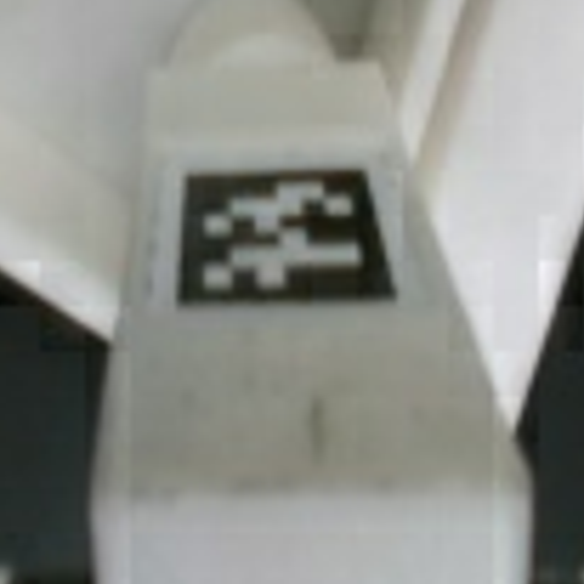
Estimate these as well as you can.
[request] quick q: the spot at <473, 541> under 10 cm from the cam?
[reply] Yes
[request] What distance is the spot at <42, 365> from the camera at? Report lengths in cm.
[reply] 15.4 cm
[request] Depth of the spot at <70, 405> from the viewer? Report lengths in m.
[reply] 0.157 m
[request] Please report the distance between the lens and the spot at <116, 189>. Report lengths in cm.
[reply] 14.9 cm
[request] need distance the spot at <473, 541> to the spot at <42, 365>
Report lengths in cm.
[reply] 10.9 cm
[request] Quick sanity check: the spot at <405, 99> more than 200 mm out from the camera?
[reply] No
